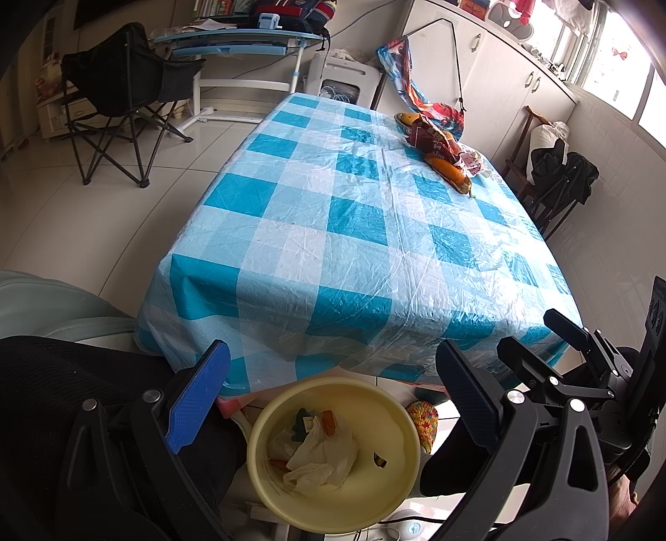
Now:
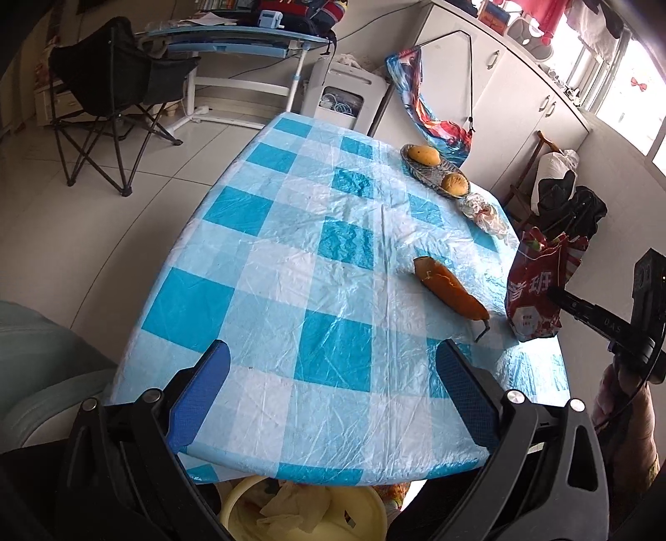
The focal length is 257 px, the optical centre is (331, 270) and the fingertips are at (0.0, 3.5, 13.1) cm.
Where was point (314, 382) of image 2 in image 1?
[343, 234]
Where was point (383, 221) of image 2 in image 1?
[384, 157]
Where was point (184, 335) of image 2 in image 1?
[239, 207]
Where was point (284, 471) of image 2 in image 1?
[324, 294]
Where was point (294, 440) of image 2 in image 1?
[330, 269]
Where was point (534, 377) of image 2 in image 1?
[533, 273]
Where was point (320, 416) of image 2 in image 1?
[350, 255]
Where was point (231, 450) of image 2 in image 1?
[278, 275]
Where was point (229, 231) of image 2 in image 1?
[267, 155]
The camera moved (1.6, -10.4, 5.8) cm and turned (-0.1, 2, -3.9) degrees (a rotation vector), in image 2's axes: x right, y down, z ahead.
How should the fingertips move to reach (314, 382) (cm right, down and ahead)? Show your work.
Match in image 1: (343, 234)
Lens distortion: small
Without the rotation = (343, 234) rotated by (0.1, -2, 3.9) degrees = (336, 234)
Shift in y = 234 - 382 = -148 px
Pixels from centre = 234 - 270 = -36 px
Depth = (focal length * move down - pixels from centre * move ahead) / shift = (257 * (-10.4) - (-36) * 5.8) / (-148) = (-2672.8 - (-208.8)) / (-148) = -2464 / (-148) = 16.6 cm
Right of the camera ≈ -1.2 cm
Down from the camera ≈ 7.8 cm
Offset = (right, down, depth) - fingertips = (-1.2, 7.8, 16.6) - (0.0, 3.5, 13.1) = (-1.2, 4.3, 3.5) cm
Between the fingers? no
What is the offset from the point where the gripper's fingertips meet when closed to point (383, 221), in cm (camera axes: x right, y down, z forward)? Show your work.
Match in image 1: (384, 157)
Lens distortion: too large to triangulate
Depth by eye ≈ 28.9 cm
Right of the camera ≈ 6.1 cm
Down from the camera ≈ -5.6 cm
Offset = (right, down, depth) - fingertips = (6.1, -5.6, 28.9) - (0.0, 3.5, 13.1) = (6.1, -9.1, 15.8) cm
Between the fingers? no
